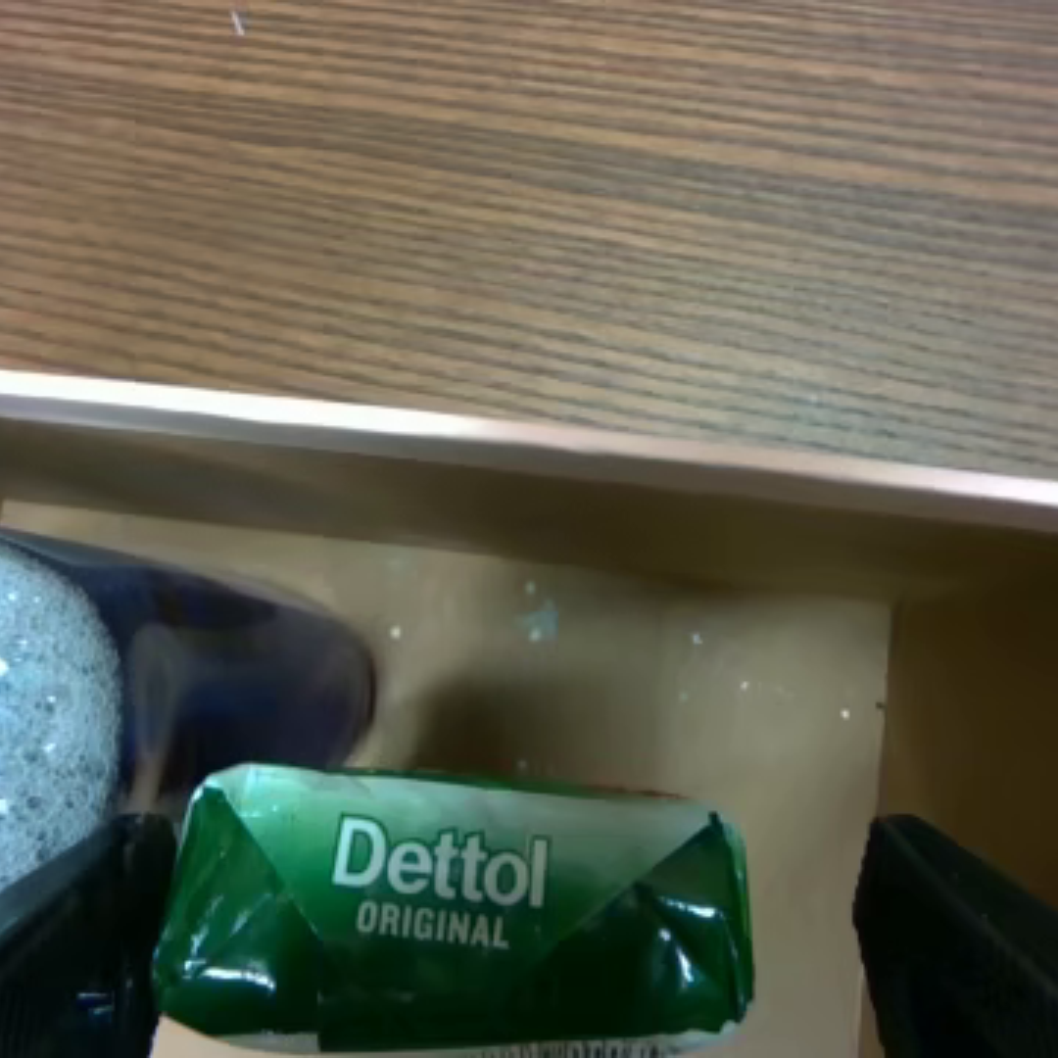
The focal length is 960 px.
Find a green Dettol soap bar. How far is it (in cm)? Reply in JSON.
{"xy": [415, 912], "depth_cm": 8.0}
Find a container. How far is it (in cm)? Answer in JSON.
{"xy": [815, 642], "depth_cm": 17.8}
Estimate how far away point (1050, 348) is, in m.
0.181
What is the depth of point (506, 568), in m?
0.186
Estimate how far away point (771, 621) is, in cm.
18.0
